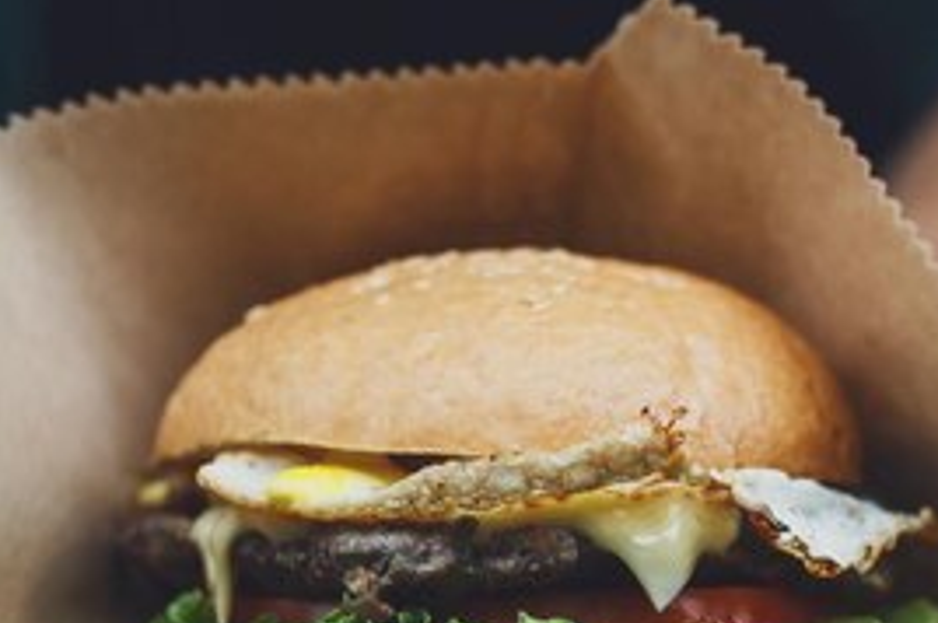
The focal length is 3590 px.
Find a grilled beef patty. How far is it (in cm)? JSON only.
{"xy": [411, 565], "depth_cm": 54.8}
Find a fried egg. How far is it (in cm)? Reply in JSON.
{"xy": [582, 498], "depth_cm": 54.1}
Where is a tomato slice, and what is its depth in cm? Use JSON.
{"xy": [603, 610], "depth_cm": 55.2}
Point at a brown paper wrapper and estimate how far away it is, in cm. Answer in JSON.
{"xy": [572, 166], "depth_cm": 60.9}
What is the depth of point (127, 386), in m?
0.61
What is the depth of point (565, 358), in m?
0.56
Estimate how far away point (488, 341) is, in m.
0.56
